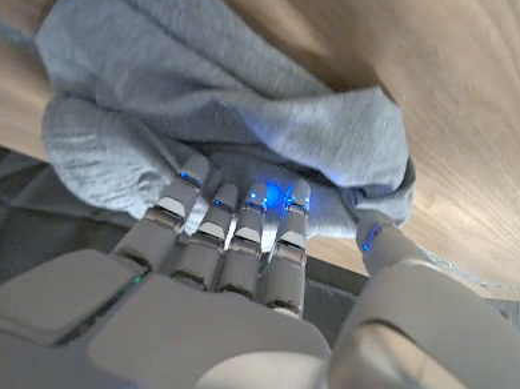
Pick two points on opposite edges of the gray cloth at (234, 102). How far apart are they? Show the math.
True size ≈ 17.1 cm
Opposite edges: (53, 84), (402, 119)
Size in pixels = √((402 - 53)² + (119 - 84)²) = 351 px
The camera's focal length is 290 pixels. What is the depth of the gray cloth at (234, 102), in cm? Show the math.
Depth = focal length × true size / size in pixels = 290 × 17.1 / 351 = 14.1 cm
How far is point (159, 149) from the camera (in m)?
0.145
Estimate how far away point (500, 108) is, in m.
0.155
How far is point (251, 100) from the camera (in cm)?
12.7
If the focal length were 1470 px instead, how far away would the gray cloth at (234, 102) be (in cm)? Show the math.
Depth = focal length × true size / size in pixels = 1470 × 17.1 / 351 = 71.6 cm
